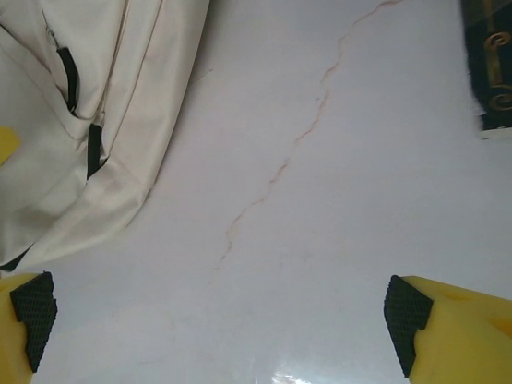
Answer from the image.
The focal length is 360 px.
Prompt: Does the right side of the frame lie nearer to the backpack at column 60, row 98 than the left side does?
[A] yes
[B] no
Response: B

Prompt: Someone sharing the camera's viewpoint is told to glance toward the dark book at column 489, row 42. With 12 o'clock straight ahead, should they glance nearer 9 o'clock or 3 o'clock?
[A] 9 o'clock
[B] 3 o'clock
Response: B

